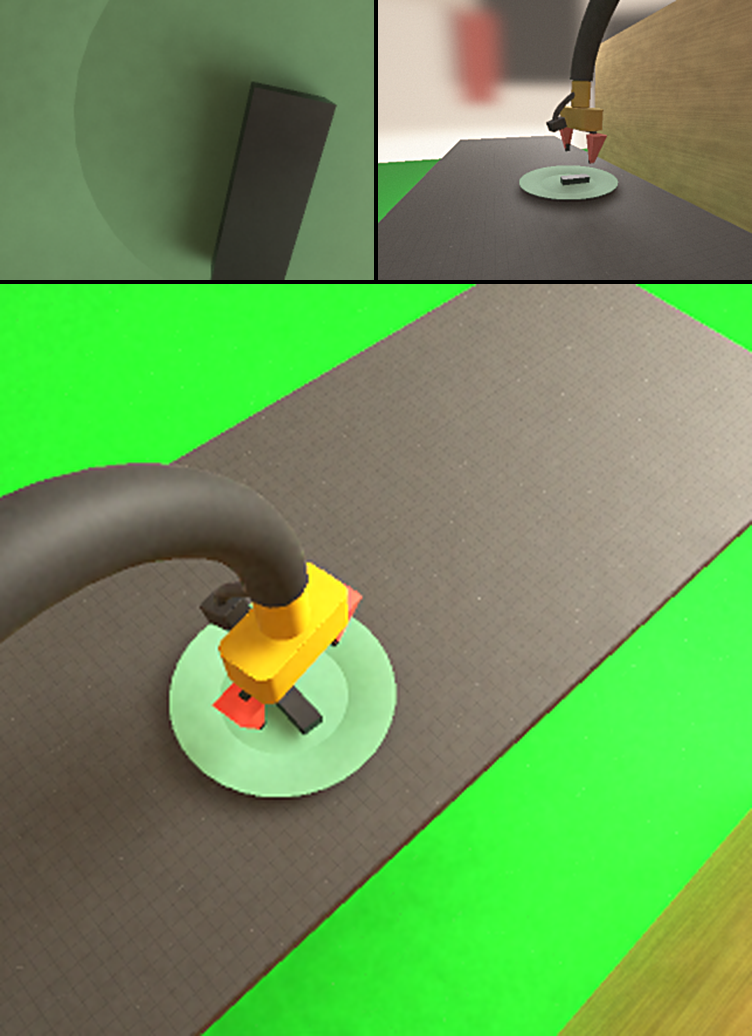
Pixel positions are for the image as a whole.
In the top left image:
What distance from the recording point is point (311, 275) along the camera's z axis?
0.152 m

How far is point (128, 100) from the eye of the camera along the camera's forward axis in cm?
14.1

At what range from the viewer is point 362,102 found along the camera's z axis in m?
0.134

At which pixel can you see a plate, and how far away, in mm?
(139, 98), 141 mm

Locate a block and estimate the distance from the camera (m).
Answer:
(269, 188), 0.128 m

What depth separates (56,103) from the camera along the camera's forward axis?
142mm

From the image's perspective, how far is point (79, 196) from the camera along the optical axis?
150mm

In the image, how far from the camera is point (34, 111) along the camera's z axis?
142 mm

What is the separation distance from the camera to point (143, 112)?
0.466 feet

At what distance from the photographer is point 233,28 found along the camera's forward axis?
133mm
